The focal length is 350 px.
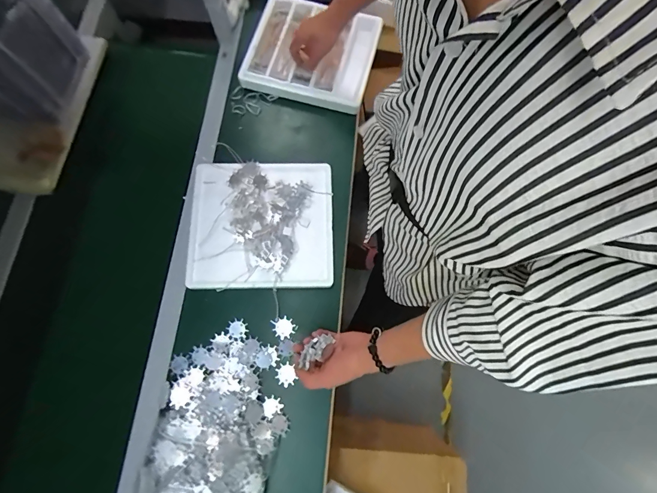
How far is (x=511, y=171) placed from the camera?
0.206 metres

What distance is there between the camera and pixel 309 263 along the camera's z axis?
673 mm

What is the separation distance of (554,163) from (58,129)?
853 millimetres

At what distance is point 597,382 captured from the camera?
26.5 centimetres

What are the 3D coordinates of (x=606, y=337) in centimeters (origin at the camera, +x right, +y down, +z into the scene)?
(19.3, 6.4, 24.4)

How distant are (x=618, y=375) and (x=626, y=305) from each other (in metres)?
0.107

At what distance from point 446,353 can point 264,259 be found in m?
0.360

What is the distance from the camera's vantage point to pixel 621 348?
235mm

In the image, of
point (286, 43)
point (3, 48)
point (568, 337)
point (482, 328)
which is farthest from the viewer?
point (286, 43)

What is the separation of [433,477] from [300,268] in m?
0.675

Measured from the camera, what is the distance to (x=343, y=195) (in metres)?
0.721

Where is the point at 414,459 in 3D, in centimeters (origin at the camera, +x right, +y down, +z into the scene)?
(22.7, 56.1, 92.5)

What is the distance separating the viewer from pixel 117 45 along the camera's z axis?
2.940 ft

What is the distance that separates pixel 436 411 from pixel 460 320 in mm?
1073

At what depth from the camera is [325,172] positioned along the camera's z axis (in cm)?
71.5

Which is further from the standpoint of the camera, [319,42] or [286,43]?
[286,43]

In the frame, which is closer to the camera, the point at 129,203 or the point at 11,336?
the point at 11,336

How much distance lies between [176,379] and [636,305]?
0.636 meters

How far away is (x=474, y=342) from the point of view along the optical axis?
377 mm

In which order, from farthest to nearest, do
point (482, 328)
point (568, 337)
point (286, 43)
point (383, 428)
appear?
1. point (383, 428)
2. point (286, 43)
3. point (482, 328)
4. point (568, 337)

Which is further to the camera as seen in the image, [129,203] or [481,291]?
[129,203]

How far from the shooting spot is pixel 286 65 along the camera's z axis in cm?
78.2

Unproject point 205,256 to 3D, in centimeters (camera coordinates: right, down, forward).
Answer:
(-22.6, 1.9, 64.7)
